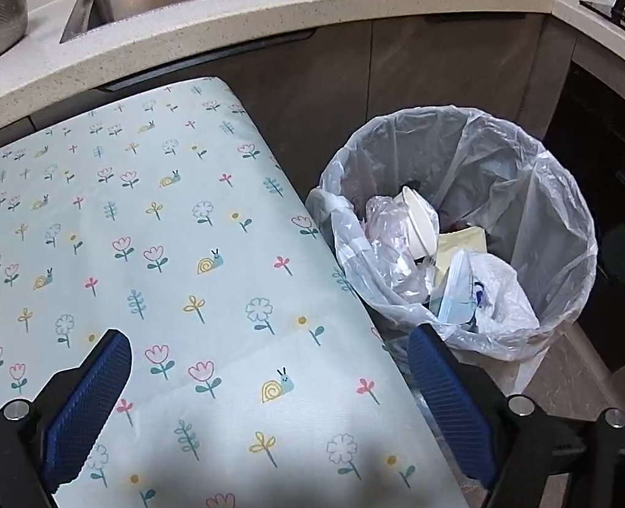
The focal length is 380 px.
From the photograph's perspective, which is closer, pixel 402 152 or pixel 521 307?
pixel 521 307

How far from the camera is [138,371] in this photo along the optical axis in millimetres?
203

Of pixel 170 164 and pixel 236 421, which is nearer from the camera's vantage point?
pixel 236 421

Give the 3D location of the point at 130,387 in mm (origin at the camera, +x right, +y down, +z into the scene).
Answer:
(-105, 82, 197)

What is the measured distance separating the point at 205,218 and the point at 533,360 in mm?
319

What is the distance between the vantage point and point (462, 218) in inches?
17.88

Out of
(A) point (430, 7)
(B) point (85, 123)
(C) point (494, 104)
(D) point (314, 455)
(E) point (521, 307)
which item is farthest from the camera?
(C) point (494, 104)

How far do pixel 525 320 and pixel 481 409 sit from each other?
0.841ft

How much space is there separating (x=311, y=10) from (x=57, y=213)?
1.285ft

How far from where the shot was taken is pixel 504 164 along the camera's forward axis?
360 millimetres

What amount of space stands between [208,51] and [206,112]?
0.396 ft

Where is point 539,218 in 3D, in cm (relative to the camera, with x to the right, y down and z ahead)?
(23.2, -3.1, 33.4)

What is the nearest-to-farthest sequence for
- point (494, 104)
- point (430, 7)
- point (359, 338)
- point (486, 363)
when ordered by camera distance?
point (359, 338), point (486, 363), point (430, 7), point (494, 104)

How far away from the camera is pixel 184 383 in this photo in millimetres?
201

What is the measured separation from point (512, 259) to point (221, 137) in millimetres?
343

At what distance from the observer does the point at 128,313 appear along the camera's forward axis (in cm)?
22.6

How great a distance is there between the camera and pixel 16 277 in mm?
239

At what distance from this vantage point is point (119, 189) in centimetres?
29.5

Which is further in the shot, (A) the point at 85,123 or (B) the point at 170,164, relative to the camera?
(A) the point at 85,123

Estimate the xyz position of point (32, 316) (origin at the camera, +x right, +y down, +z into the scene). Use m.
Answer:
(-0.202, 0.051, 0.220)

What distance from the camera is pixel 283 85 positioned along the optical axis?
1.674 ft

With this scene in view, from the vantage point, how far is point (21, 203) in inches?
11.43

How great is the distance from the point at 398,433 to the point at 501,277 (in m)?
0.213
